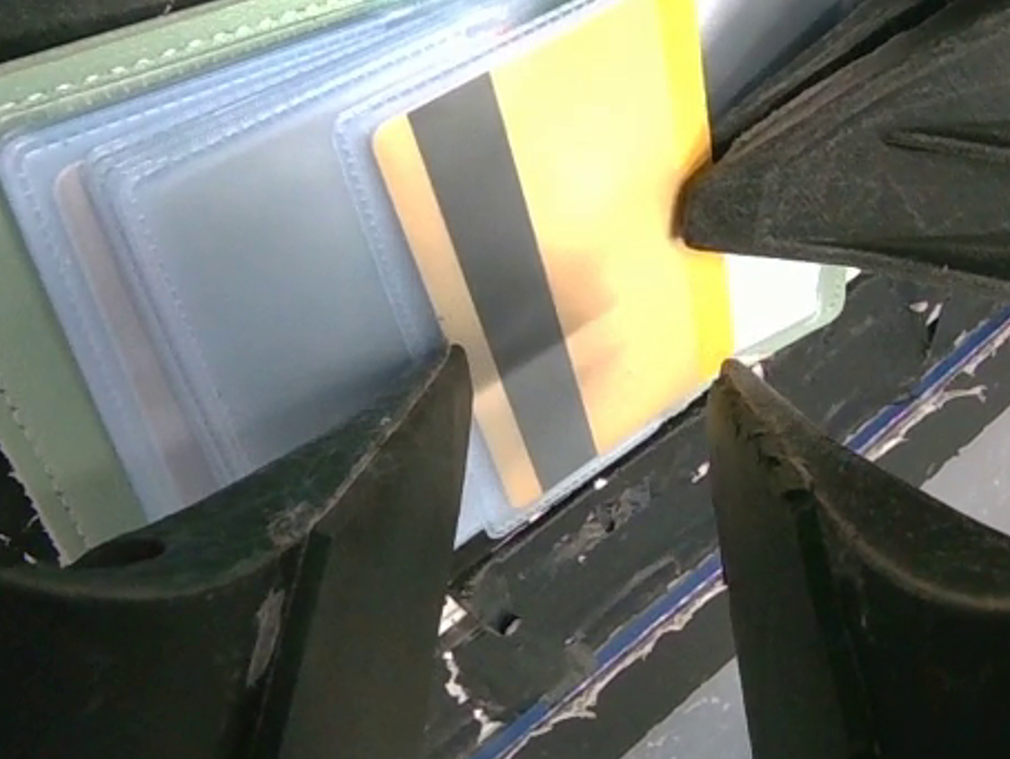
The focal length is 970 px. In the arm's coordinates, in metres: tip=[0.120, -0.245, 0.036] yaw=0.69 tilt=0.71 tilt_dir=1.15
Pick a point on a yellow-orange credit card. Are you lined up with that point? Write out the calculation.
Yellow-orange credit card: pixel (541, 163)
Spot straight below the gripper: (535, 327)
Error right in the image ≈ 0.002 m
Error up in the image ≈ 0.029 m
Image right, in the arm's axes = (cos(yaw), sin(yaw)) = (cos(0.69), sin(0.69)) = (0.771, 0.637)
Image up, in the arm's axes = (-sin(yaw), cos(yaw)) = (-0.637, 0.771)
Move = error right · image right + error up · image up = 0.002 · (0.771, 0.637) + 0.029 · (-0.637, 0.771) = (-0.017, 0.024) m
Goal = tip + move = (0.120, -0.245) + (-0.017, 0.024) = (0.103, -0.221) m
Length of the move = √((-0.017)² + 0.024²) = 0.029 m
Lined up (within 0.02 m)? 0.029 ≥ 0.02, so no
